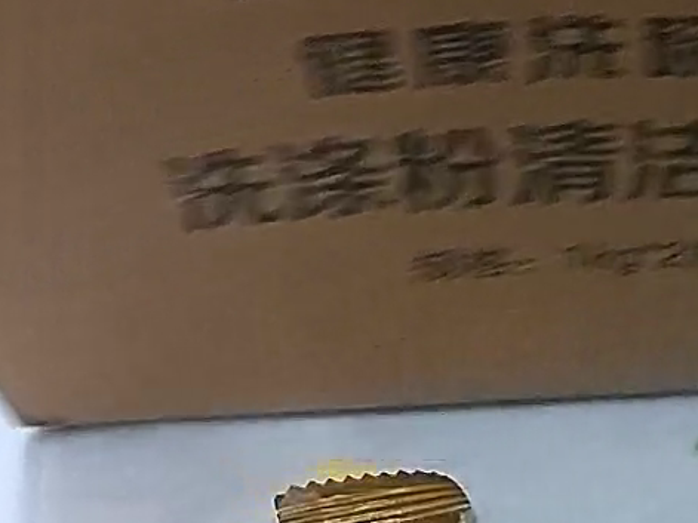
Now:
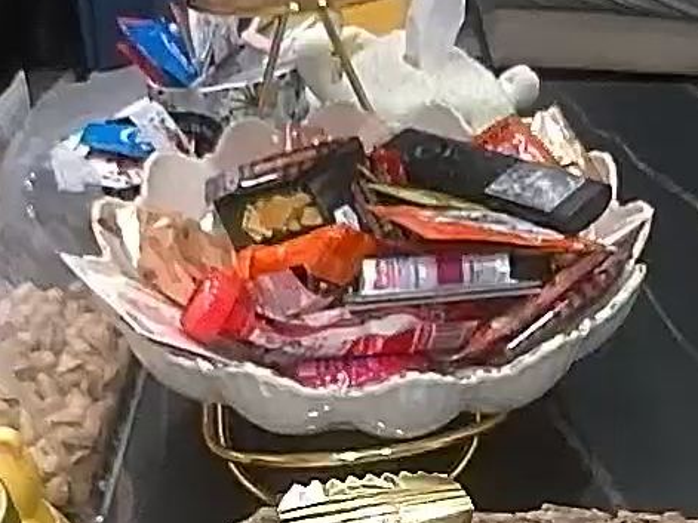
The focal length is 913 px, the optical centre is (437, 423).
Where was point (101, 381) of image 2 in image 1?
out of view
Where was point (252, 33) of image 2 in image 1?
out of view
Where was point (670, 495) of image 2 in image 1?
out of view
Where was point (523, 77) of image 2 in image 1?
out of view
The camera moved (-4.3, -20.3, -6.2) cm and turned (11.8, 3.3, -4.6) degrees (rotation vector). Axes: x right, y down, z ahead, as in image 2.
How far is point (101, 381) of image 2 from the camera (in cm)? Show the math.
In image 1: out of view, so can't triangulate
Depth ≈ 50.2 cm
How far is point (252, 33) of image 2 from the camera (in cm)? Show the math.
In image 1: out of view, so can't triangulate
Depth ≈ 77.6 cm
